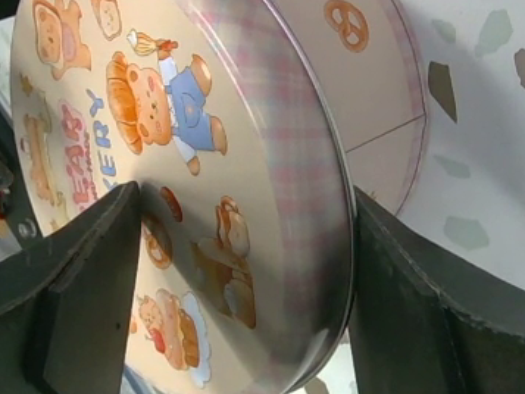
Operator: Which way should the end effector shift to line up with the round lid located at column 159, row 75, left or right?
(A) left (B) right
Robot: A
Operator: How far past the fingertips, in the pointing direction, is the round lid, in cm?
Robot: 0.7 cm
